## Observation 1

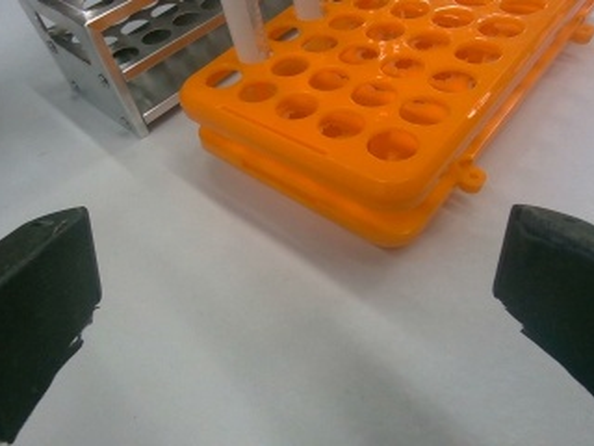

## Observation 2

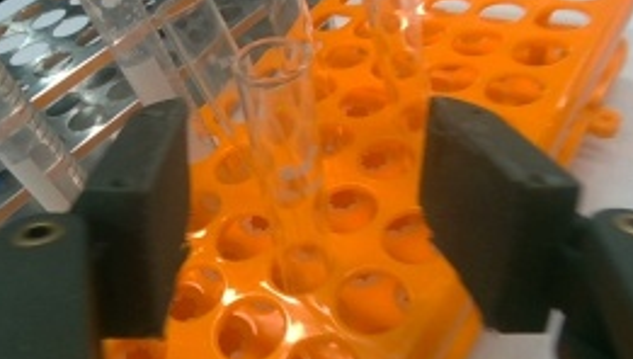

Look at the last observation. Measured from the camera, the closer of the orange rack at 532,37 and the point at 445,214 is the point at 445,214.
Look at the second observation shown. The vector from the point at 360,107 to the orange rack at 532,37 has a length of 0.068 m.
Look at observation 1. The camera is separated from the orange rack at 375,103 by 0.171 m.
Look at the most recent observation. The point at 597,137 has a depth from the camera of 0.210 m.
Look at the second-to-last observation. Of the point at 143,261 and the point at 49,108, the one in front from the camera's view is the point at 143,261.
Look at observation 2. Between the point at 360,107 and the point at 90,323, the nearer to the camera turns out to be the point at 90,323.
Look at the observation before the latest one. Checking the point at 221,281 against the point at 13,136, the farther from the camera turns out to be the point at 13,136.
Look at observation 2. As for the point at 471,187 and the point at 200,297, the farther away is the point at 200,297.
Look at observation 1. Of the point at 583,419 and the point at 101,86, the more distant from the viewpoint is the point at 101,86.
